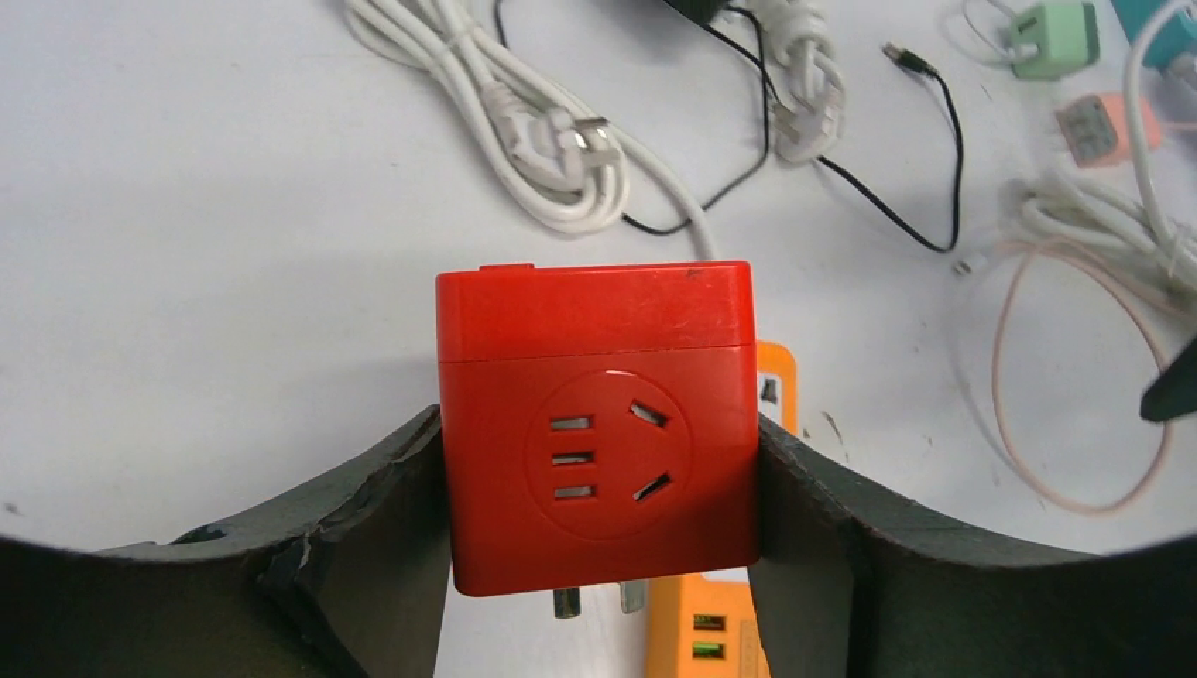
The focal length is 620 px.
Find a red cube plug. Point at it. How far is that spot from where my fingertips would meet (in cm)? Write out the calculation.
Where the fingertips would meet: pixel (601, 422), depth ≈ 14.9 cm
Red cube plug: pixel (596, 424), depth ≈ 11.2 cm
Ahead = object depth − fingertip depth = 11.2 − 14.9 = -3.7 cm
Right of the fingertips ≈ -0.1 cm
Down from the fingertips ≈ -0.4 cm
Straight-line distance = √(ahead² + right² + down²) = √((-3.7)² + (-0.1)² + (-0.4)²) = 3.7 cm
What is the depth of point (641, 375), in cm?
11.3
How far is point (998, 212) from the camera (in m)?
0.368
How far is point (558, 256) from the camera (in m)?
0.283
